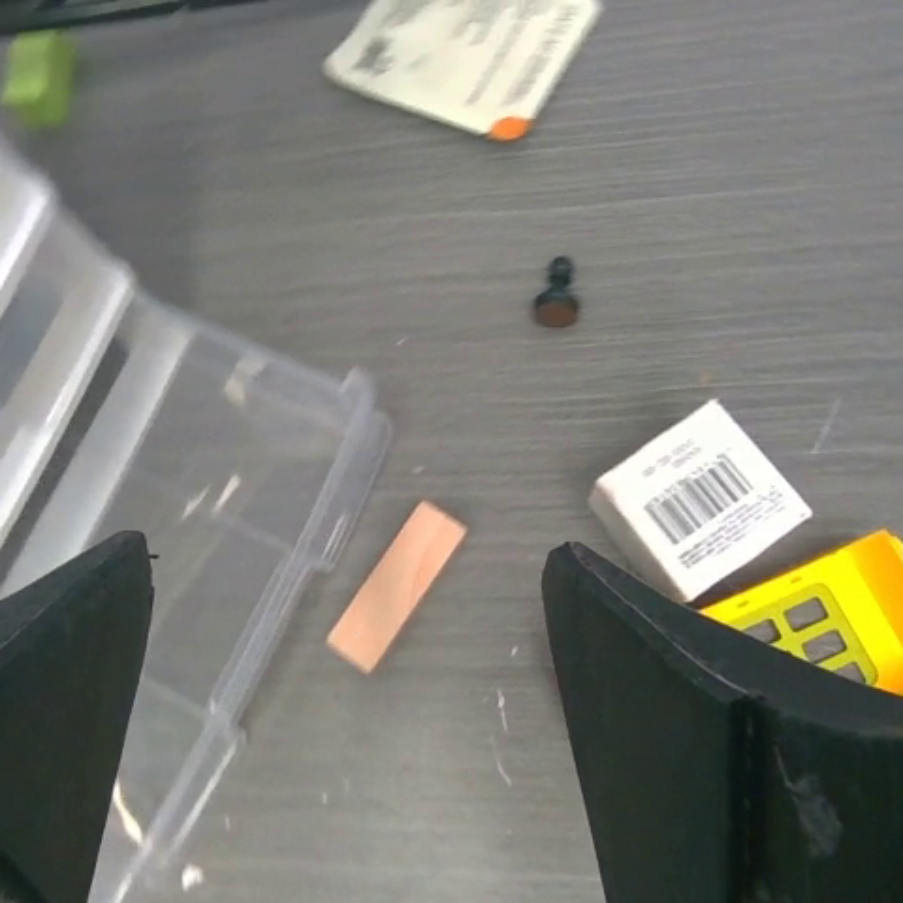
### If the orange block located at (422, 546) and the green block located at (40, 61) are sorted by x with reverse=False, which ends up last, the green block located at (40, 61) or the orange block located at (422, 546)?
the orange block

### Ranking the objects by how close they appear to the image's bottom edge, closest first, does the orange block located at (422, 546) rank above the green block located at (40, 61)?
yes

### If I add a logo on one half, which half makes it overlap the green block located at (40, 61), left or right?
left

